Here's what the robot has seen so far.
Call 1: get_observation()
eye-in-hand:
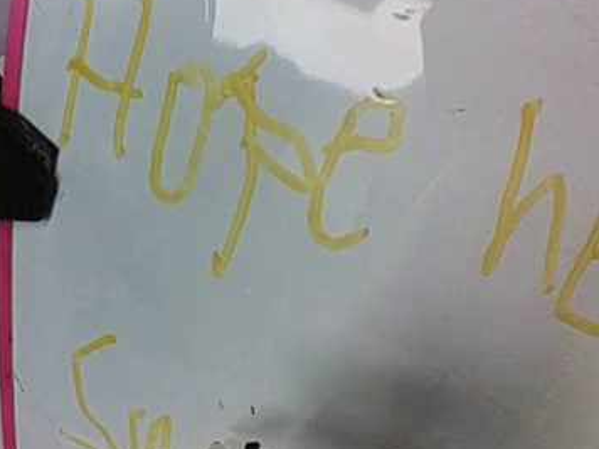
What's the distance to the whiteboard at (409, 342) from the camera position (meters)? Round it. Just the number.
0.13

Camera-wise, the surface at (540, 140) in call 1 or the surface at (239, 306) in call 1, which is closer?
surface at (540, 140) in call 1

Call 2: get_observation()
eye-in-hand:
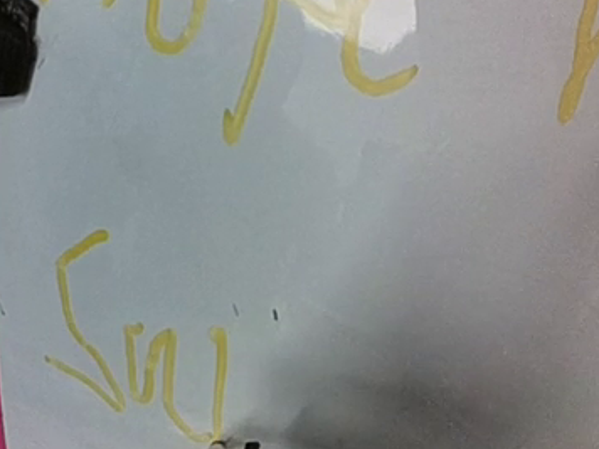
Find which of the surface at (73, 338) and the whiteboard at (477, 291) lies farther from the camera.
surface at (73, 338)

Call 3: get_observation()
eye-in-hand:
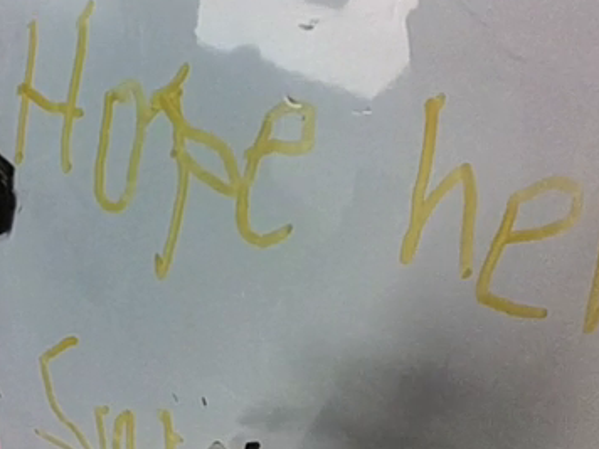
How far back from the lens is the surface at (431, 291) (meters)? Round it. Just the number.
0.13

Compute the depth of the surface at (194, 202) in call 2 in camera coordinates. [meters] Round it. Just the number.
0.12

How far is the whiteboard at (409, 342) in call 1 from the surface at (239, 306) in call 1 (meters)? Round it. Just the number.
0.04

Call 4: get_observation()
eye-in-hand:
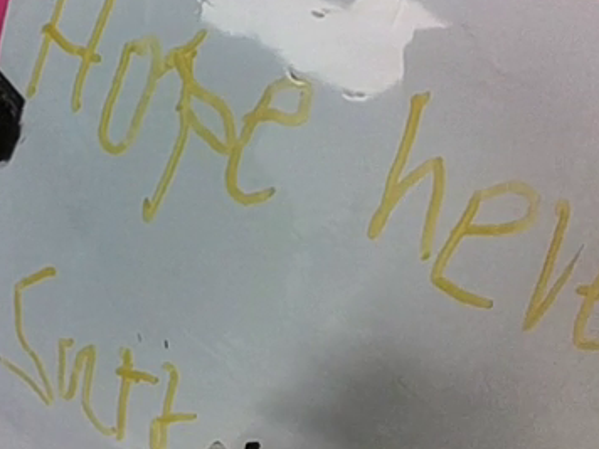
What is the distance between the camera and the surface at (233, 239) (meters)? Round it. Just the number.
0.16

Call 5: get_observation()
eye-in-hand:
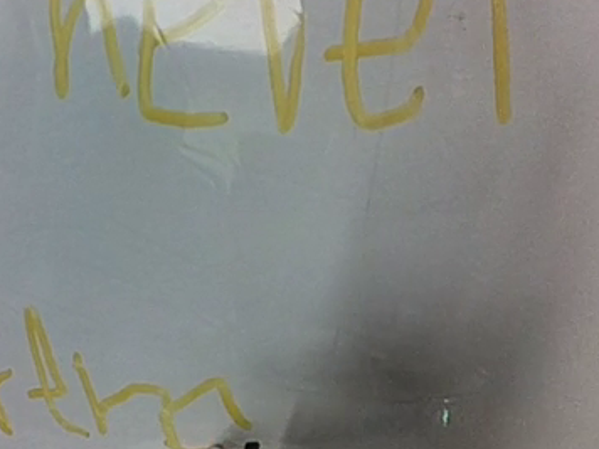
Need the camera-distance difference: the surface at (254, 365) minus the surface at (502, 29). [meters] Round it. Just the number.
0.03

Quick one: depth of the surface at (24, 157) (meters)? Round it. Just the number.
0.12

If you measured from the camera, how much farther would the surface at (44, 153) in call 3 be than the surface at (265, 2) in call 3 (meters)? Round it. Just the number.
0.03

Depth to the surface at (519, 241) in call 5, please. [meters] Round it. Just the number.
0.12

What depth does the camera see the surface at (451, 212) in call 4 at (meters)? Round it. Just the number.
0.14

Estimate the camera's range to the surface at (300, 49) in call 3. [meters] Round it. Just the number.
0.13

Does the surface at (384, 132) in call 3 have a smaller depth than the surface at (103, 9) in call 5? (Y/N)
N

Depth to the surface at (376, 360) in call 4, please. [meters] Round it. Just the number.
0.16

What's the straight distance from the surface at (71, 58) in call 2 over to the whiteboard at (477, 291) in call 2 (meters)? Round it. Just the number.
0.10

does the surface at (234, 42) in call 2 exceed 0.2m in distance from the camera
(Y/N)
N

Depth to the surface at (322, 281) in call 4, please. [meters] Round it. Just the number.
0.16

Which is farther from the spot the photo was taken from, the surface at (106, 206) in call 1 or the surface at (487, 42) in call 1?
surface at (106, 206) in call 1

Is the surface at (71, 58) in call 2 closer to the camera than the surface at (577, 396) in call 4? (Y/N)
Y

